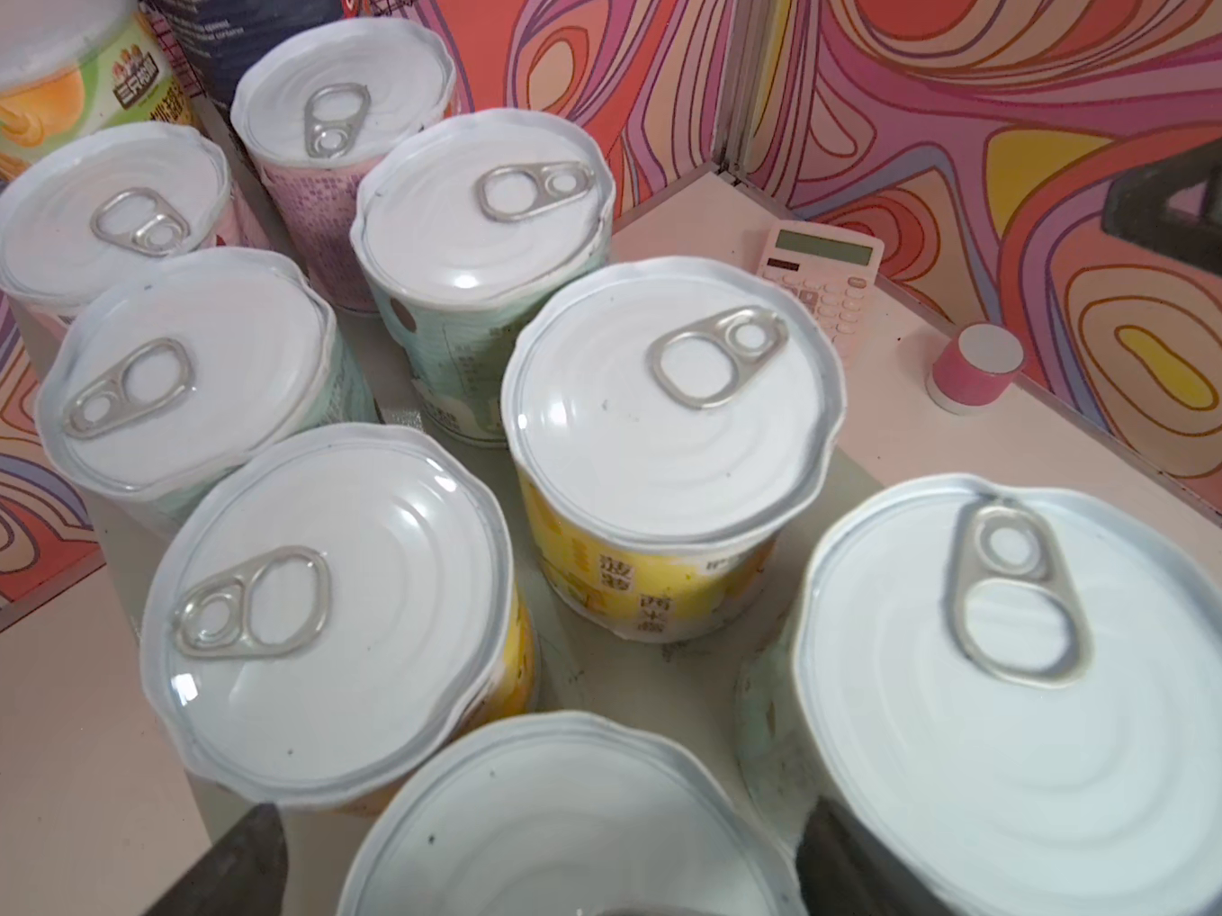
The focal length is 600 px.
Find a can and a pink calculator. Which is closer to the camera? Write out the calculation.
Can: pixel (488, 205), depth ≈ 16.9 cm
Pink calculator: pixel (823, 262), depth ≈ 65.7 cm
Comparison: 16.9 < 65.7
Closer to the camera: can
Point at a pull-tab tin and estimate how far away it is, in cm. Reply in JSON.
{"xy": [103, 392], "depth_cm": 15.2}
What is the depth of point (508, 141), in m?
0.18
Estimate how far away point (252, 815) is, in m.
0.09
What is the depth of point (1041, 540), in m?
0.11
